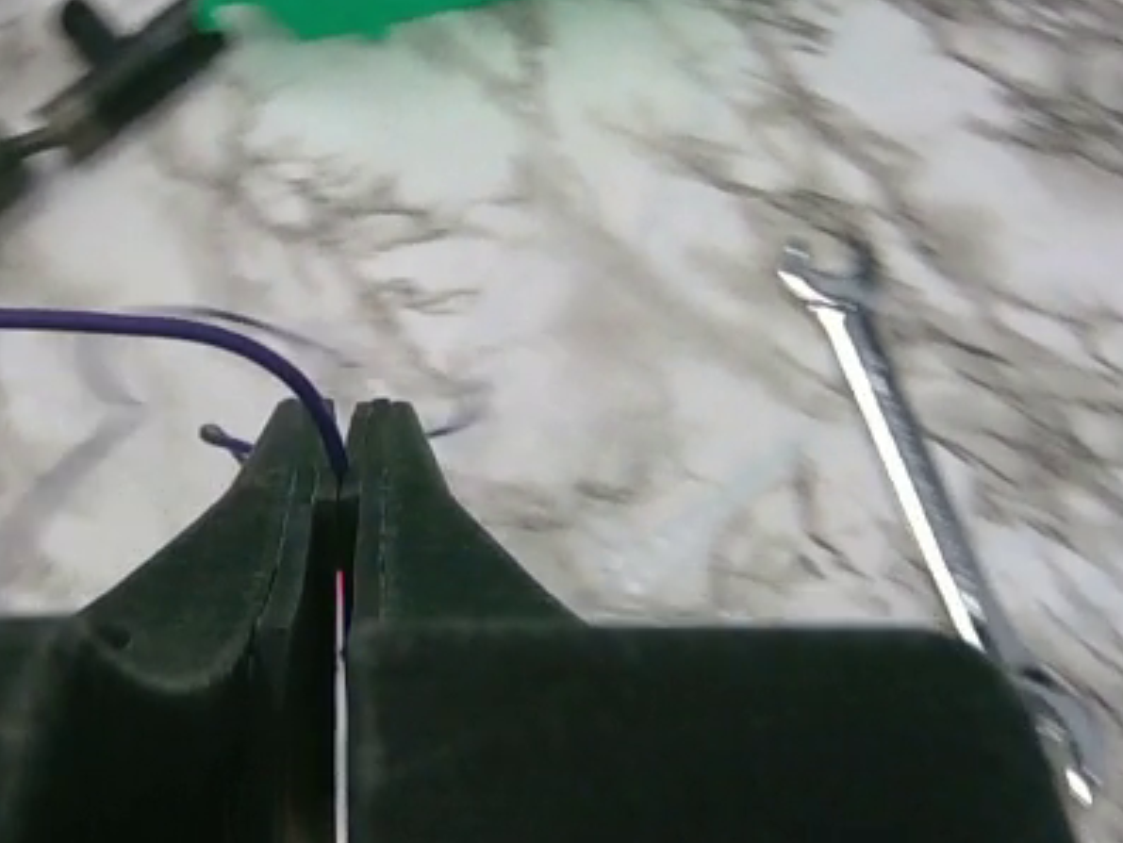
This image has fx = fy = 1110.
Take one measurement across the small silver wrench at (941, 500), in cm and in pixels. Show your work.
Actual span ~ 13.8 cm
Edges: (829, 272), (1089, 800)
Span in pixels = sqrt((1089 - 829)**2 + (800 - 272)**2) = 589 px
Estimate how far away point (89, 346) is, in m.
0.365
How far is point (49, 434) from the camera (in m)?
0.352
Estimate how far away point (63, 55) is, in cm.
43.9
